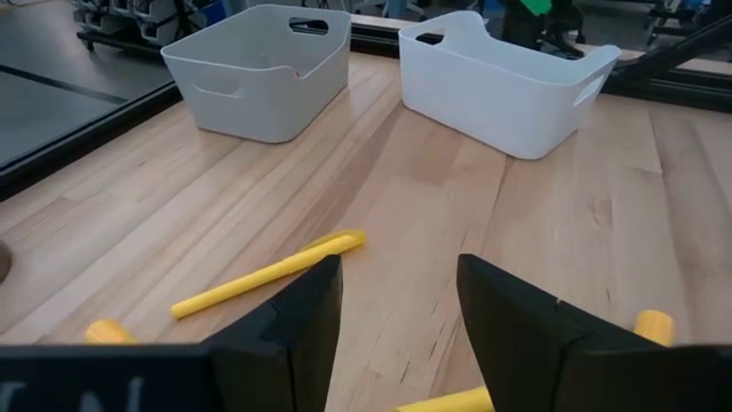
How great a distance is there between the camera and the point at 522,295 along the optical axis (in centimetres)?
7.7

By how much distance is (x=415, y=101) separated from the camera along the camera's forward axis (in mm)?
422

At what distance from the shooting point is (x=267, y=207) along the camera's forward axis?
31.3 cm

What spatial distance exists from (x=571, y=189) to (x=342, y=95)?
0.930ft

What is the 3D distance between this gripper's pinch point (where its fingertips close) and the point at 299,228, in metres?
0.197

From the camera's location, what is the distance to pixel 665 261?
269mm

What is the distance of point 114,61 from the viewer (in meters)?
2.853

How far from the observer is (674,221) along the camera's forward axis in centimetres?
30.1

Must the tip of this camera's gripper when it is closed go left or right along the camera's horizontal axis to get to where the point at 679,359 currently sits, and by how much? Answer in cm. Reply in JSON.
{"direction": "right", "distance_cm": 2.3}

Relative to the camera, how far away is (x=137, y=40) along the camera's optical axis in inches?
110.67

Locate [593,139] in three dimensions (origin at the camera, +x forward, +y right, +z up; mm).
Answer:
(393, 239, 76)

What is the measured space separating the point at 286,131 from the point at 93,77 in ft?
10.123

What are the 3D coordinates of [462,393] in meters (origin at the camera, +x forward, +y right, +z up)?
(0.195, 0.050, -0.097)

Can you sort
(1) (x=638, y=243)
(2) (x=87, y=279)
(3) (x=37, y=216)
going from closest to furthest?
(2) (x=87, y=279)
(1) (x=638, y=243)
(3) (x=37, y=216)

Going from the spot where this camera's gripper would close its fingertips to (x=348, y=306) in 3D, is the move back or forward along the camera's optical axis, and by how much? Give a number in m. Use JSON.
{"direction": "forward", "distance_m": 0.132}

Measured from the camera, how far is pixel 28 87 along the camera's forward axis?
250.4 centimetres

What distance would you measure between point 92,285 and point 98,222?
2.72 inches

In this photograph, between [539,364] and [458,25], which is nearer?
[539,364]

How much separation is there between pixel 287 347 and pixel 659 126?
0.506 m

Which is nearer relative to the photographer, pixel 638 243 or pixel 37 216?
pixel 638 243

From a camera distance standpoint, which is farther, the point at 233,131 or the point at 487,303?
the point at 233,131

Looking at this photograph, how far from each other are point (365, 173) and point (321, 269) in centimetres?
25.9

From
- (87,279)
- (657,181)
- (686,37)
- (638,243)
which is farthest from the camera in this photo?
(686,37)

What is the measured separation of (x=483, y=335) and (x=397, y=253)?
188 mm

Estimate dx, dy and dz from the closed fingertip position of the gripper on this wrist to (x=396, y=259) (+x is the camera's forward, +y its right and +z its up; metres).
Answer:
(0.161, 0.010, -0.017)

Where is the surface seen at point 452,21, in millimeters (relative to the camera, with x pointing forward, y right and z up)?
(453, 103, 232)

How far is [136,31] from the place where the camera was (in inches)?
110.27
